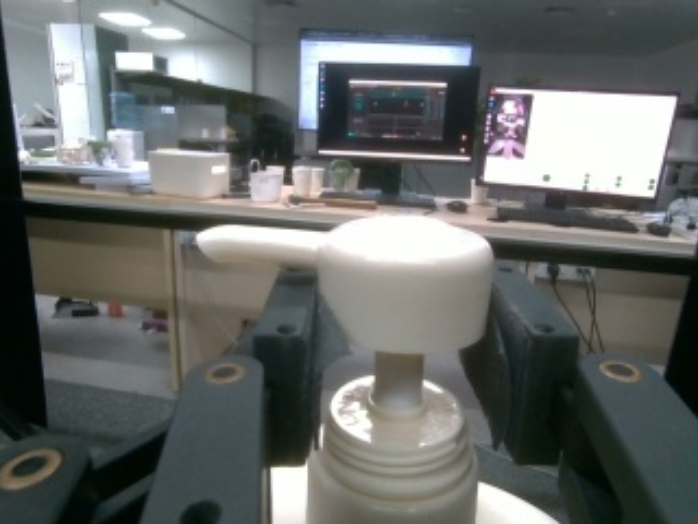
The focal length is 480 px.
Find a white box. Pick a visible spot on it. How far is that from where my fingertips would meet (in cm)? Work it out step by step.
Where the fingertips would meet: pixel (390, 289), depth ≈ 11.2 cm
White box: pixel (188, 171), depth ≈ 156.9 cm
Forward = object depth - fingertip depth = 156.9 - 11.2 = 145.7 cm
Right of the fingertips ≈ -55.3 cm
Down from the fingertips ≈ -30.6 cm
Total distance = sqrt(forward^2 + right^2 + down^2) = sqrt(145.7^2 + (-55.3)^2 + (-30.6)^2) = 158.8 cm
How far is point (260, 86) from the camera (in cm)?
467.7
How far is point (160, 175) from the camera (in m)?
1.608
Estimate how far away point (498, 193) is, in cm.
175.5
